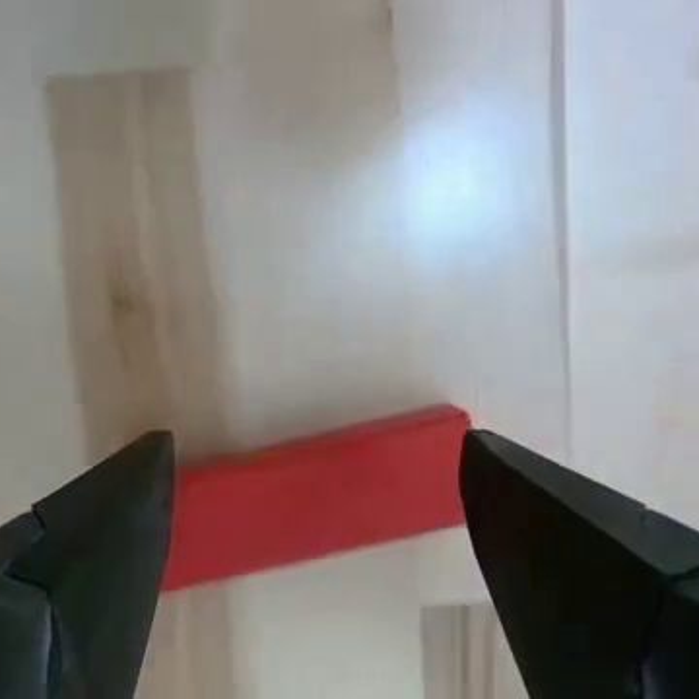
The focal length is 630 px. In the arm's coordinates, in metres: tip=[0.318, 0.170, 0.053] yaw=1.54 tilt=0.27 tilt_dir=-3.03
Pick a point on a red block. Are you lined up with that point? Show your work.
Red block: pixel (350, 488)
Going straight down, the gripper lands at: (312, 405)
Gap right in the image ≈ 0.009 m
Gap up in the image ≈ -0.018 m
Image right, in the arm's axes = (cos(yaw), sin(yaw)) = (cos(1.54), sin(1.54)) = (0.031, 1.000)
Image up, in the arm's axes = (-sin(yaw), cos(yaw)) = (-1.000, 0.031)
Move = gap right · image right + gap up · image up = 0.009 · (0.031, 1.000) + (-0.018) · (-1.000, 0.031) = (0.018, 0.008) m
Target = tip + move = (0.318, 0.170) + (0.018, 0.008) = (0.336, 0.178) m
Length of the move = √(0.018² + 0.008²) = 0.01970 m
Lined up (within 0.02 m)? 0.01970 < 0.02, so yes
